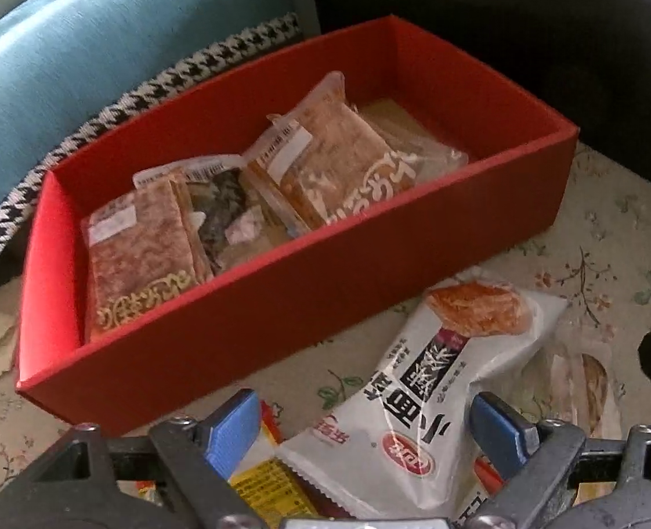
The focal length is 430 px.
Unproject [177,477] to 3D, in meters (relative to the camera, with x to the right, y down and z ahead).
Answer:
(-0.029, 0.040, 0.073)

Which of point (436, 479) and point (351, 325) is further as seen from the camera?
point (351, 325)

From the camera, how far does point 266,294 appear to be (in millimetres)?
171

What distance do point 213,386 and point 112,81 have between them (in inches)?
9.17

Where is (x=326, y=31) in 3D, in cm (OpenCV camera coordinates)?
(-0.3, -23.2, 38.8)

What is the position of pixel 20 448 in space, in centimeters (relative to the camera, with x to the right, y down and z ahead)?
(-19.8, 11.0, 20.6)

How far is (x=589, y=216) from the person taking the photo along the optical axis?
0.230 meters

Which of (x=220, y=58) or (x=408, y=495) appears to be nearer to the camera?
(x=408, y=495)

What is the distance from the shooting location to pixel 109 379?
0.167 m

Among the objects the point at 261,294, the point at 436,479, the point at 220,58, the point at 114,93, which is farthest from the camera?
the point at 220,58

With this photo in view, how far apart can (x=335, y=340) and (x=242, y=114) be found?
0.601 ft

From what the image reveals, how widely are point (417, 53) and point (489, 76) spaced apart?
0.080m

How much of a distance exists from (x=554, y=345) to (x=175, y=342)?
17.6cm

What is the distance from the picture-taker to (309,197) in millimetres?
230

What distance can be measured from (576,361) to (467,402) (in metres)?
0.072

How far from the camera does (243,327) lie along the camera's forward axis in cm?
18.0

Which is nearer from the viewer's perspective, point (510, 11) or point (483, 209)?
point (483, 209)

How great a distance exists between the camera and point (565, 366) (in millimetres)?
182

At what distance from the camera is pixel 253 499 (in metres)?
0.157

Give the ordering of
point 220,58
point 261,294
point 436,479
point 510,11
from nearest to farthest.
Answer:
point 436,479
point 261,294
point 510,11
point 220,58

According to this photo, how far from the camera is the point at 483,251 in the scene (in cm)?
21.4

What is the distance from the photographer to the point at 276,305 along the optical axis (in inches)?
7.03

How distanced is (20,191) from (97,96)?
89mm
